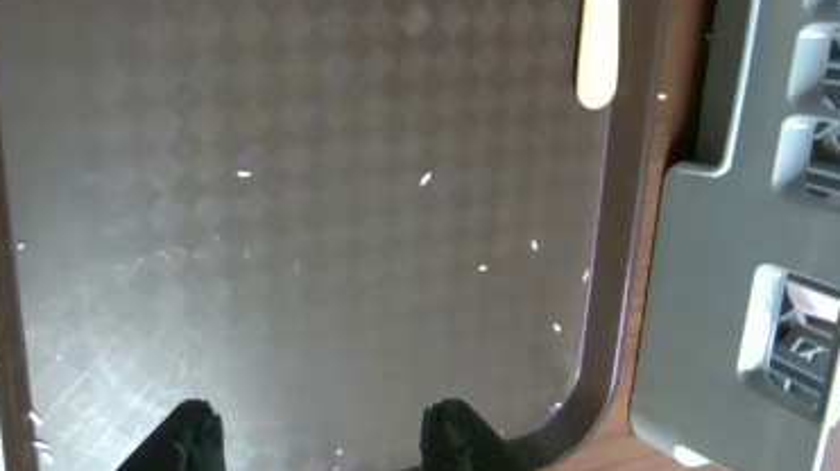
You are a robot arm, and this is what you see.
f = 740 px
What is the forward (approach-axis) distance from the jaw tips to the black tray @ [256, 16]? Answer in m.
0.205 m

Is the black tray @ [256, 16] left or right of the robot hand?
left

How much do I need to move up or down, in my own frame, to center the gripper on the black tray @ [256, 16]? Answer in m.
up by 0.005 m

